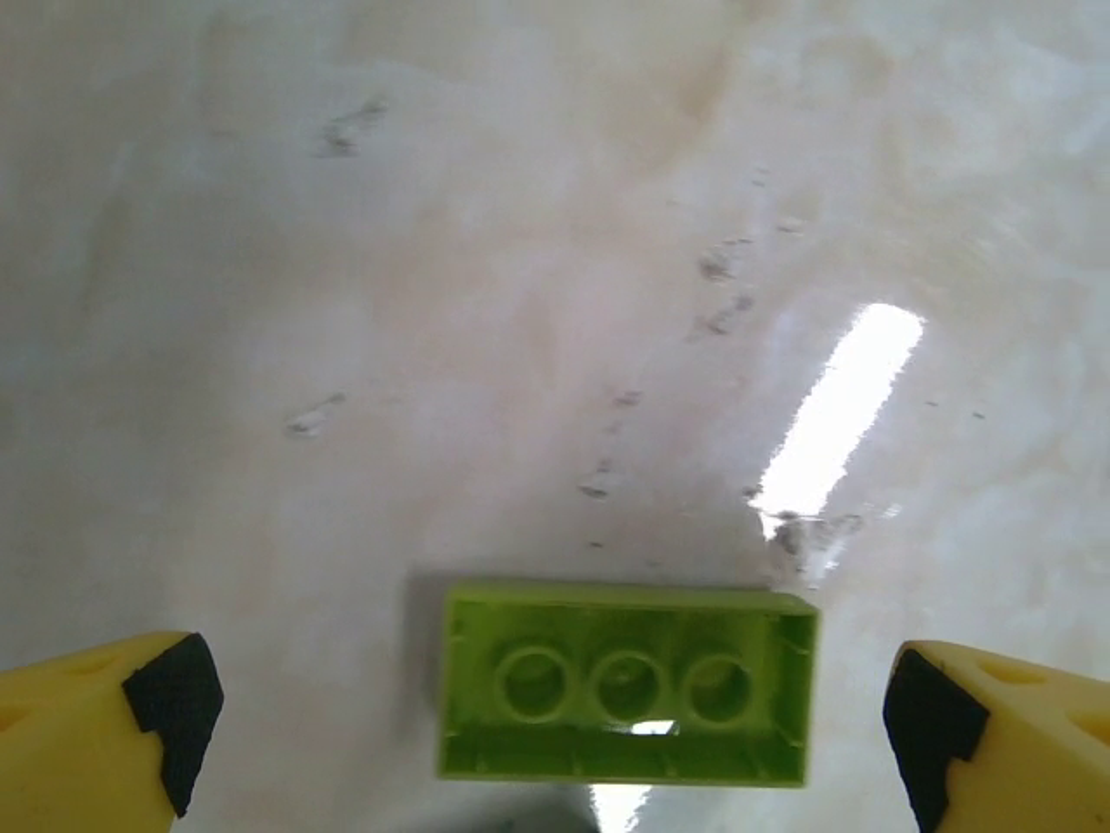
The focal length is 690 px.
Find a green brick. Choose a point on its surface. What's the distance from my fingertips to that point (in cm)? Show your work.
Where the fingertips would meet: pixel (549, 671), depth ≈ 9.4 cm
Green brick: pixel (561, 672), depth ≈ 11.9 cm
Ahead = object depth - fingertip depth = 11.9 - 9.4 = 2.5 cm
Right of the fingertips ≈ 0.2 cm
Down from the fingertips ≈ 1.0 cm
Distance = √(ahead² + right² + down²) = √(2.5² + 0.2² + 1.0²) = 2.7 cm
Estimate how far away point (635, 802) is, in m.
0.128
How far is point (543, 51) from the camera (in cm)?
12.4
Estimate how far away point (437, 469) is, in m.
0.125
